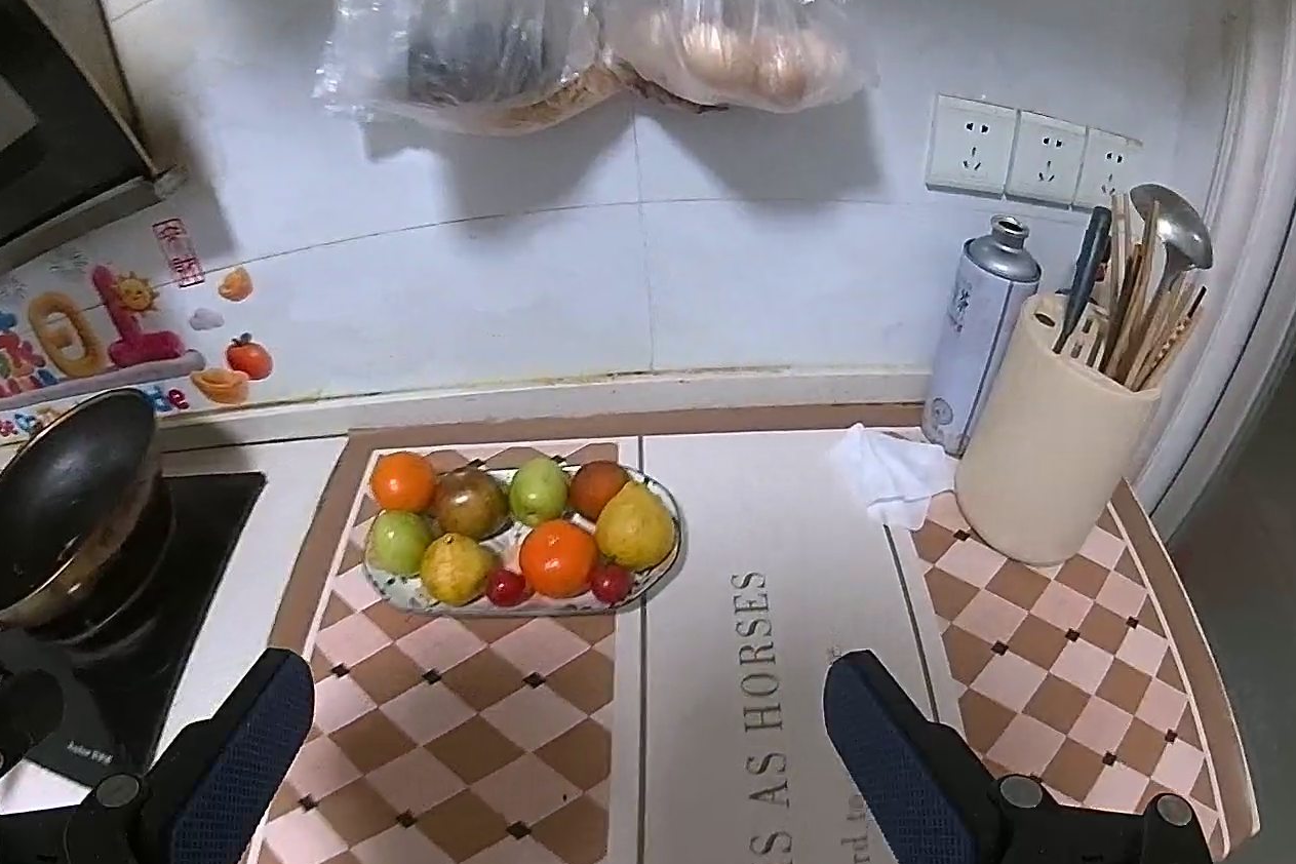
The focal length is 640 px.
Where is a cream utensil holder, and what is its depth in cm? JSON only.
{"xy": [1052, 447], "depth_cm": 39.4}
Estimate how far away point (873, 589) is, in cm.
48.4
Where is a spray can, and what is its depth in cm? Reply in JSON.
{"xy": [1000, 276], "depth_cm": 43.2}
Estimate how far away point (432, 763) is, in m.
0.43
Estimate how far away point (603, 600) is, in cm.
48.4
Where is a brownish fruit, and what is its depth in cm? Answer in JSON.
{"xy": [470, 503], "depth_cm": 53.3}
